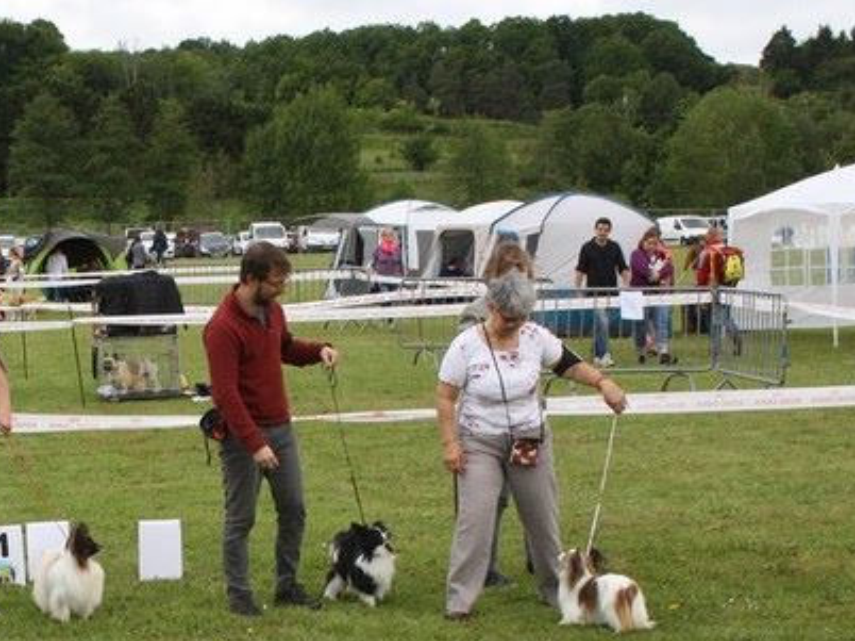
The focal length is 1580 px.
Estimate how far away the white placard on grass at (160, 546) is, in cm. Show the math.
Opposite edges: (160, 518), (160, 581)
Physical span ≈ 30.9 cm
Span in pixels = 581 − 518 = 63 px
Depth = focal length × physical span / span in pixels = 1580 × 30.9 / 63 = 775.0 cm
